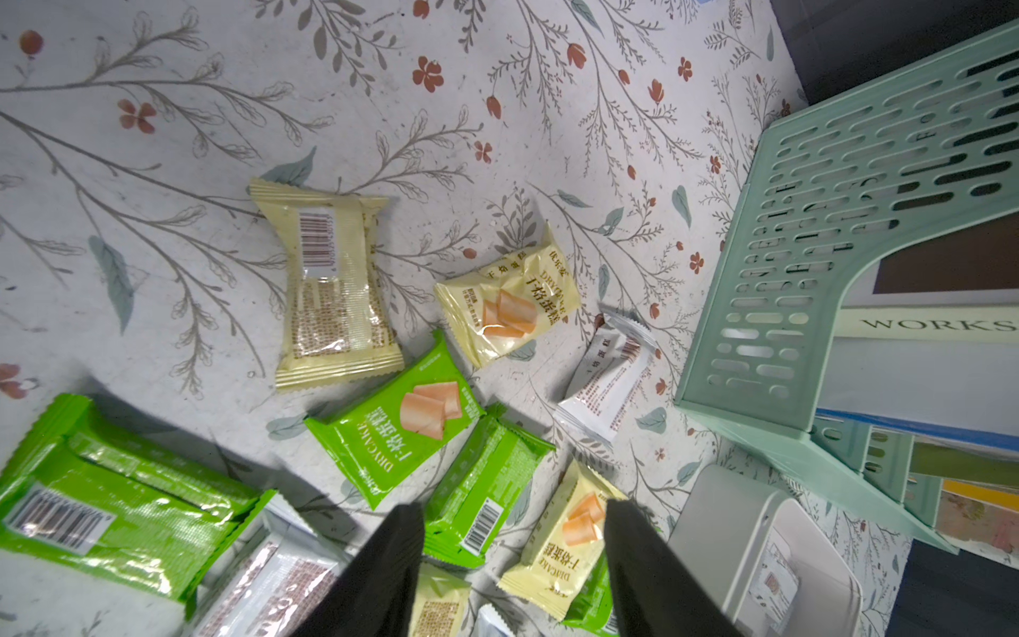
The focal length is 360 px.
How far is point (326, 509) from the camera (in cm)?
17.4
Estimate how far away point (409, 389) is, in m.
0.176
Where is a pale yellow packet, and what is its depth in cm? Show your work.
Pixel: (564, 547)
Edges: (536, 523), (598, 559)
Span in pixels = √((598 − 536)² + (559 − 523)²) = 72 px
Actual span ≈ 4.5 cm
Distance from the camera = focal length × actual span ÷ span in pixels = 360 × 4.5 ÷ 72 = 22.5 cm
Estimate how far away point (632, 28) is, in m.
0.256
